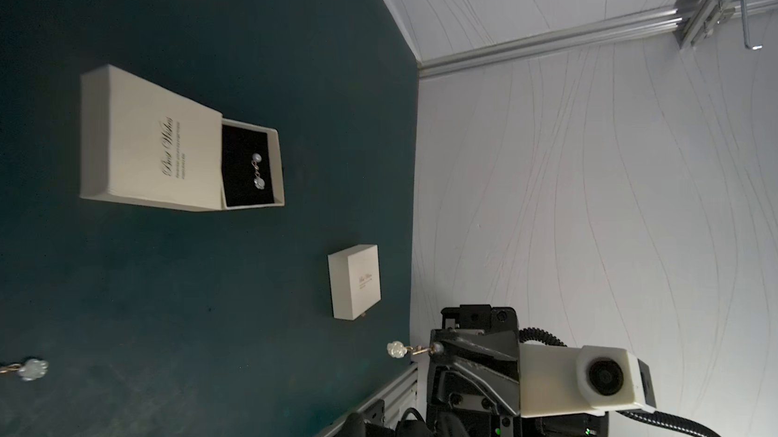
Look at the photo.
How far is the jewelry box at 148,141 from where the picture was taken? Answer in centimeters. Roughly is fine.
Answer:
Estimated at 22cm.
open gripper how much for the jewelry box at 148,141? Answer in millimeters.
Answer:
80mm, roughly.
